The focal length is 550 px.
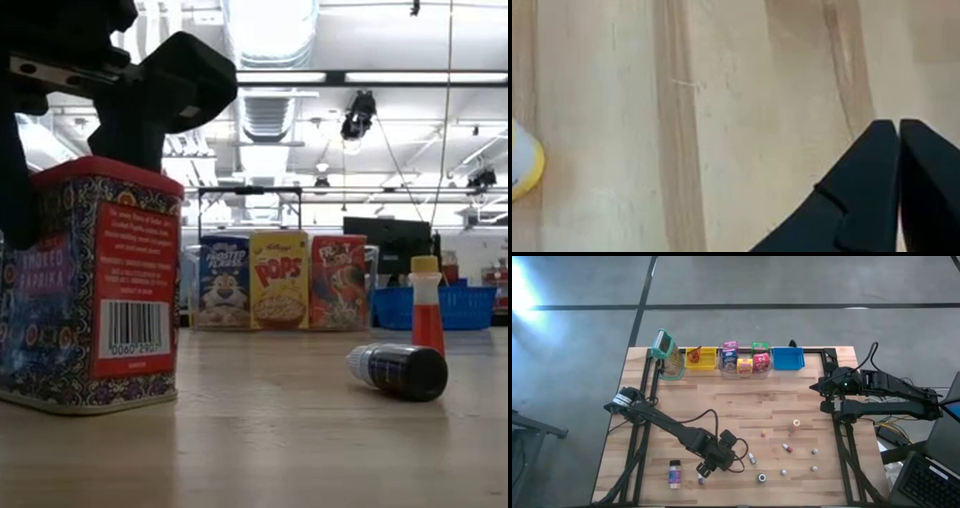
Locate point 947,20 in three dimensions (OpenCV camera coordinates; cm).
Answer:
(13.6, -6.7, 33.4)

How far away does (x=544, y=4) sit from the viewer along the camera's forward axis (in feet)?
1.03

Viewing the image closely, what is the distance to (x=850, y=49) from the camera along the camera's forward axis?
12.70 inches

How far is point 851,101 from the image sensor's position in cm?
31.4

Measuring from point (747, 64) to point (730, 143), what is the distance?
0.05 meters

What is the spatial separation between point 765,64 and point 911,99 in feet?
0.29

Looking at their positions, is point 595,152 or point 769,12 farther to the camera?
point 769,12

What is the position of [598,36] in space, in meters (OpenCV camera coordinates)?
(-0.072, -0.049, 0.311)

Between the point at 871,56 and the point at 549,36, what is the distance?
0.582ft

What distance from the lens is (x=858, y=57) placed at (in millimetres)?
322

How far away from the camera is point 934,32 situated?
0.33m

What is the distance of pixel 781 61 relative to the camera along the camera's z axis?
31.7 centimetres

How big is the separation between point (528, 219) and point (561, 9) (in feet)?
0.35

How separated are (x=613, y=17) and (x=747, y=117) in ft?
0.30

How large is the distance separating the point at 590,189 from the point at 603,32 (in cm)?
8.2

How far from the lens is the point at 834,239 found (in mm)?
63

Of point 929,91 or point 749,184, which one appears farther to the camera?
point 929,91

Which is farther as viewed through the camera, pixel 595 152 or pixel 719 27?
pixel 719 27

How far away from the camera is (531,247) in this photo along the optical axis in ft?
0.93

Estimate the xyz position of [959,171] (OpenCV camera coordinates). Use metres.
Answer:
(0.032, 0.007, 0.077)

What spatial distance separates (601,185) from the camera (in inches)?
11.53
